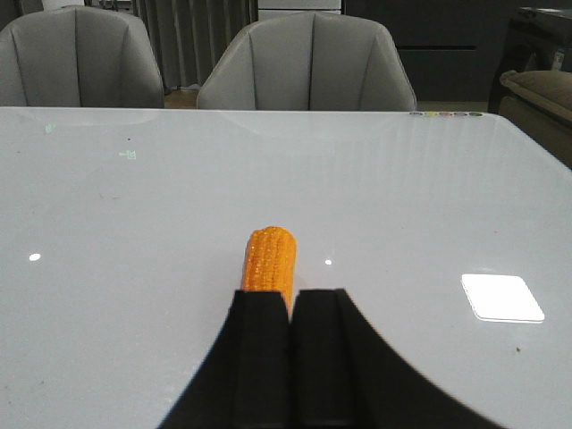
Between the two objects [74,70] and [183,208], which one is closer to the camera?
[183,208]

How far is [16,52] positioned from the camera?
112.1 cm

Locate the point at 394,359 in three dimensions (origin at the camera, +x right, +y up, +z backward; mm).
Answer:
(20, -28, -81)

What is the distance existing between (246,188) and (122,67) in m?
0.72

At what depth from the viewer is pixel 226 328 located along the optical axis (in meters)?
0.10

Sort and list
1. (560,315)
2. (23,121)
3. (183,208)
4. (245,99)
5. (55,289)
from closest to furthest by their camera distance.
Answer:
1. (560,315)
2. (55,289)
3. (183,208)
4. (23,121)
5. (245,99)

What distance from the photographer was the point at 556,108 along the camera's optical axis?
131.3cm

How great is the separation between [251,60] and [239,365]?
1.01 m

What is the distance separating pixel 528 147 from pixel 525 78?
39.39 inches

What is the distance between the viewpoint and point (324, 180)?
0.60m

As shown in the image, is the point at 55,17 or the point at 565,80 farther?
the point at 565,80

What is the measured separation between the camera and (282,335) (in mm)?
93

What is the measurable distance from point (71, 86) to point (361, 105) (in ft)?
2.51

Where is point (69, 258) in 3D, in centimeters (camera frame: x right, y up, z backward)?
(-21.0, -5.4, -43.6)

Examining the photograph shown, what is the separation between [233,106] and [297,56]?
191 millimetres

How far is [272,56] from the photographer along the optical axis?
1023 millimetres

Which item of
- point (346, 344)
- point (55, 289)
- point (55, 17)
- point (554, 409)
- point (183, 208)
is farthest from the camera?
point (55, 17)

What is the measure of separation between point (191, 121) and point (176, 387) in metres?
0.60

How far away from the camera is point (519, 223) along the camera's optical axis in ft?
1.62

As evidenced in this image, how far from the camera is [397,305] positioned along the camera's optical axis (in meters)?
0.38

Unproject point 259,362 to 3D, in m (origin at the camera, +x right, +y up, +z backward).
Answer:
(-0.004, -0.030, -0.084)

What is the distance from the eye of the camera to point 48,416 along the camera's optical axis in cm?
28.5

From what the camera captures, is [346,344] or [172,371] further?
[172,371]
